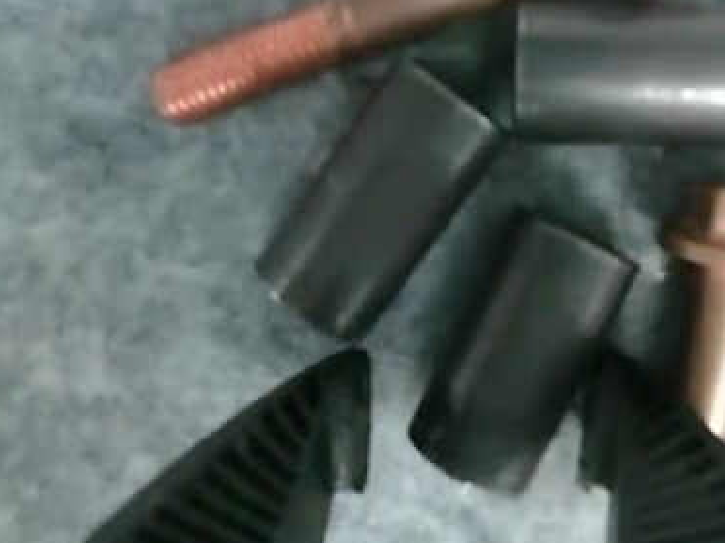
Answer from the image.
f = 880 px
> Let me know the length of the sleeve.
roughly 3 centimeters
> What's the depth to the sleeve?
roughly 11 centimeters
